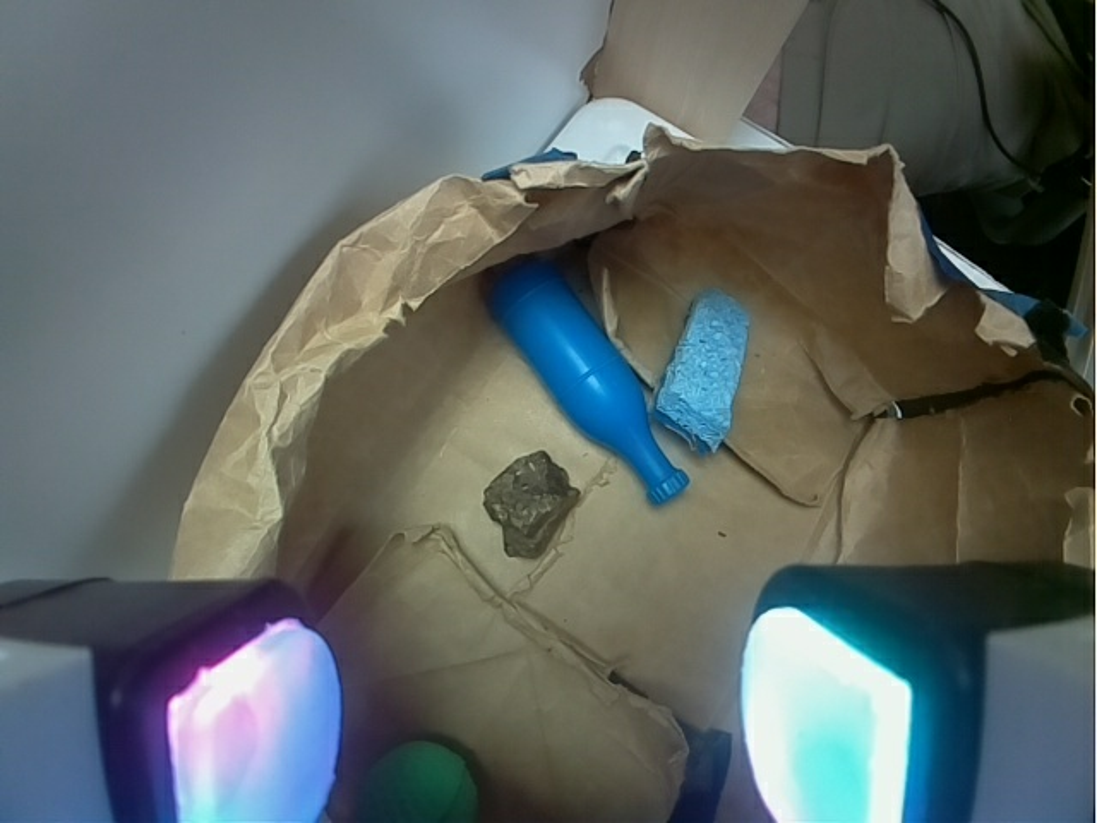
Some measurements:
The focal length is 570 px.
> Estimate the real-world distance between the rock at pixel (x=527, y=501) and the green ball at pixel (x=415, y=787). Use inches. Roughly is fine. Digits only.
4
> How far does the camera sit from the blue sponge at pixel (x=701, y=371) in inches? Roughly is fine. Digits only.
9
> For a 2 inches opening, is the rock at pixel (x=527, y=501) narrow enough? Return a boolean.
true
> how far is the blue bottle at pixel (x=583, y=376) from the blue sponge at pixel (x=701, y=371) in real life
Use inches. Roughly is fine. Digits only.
2
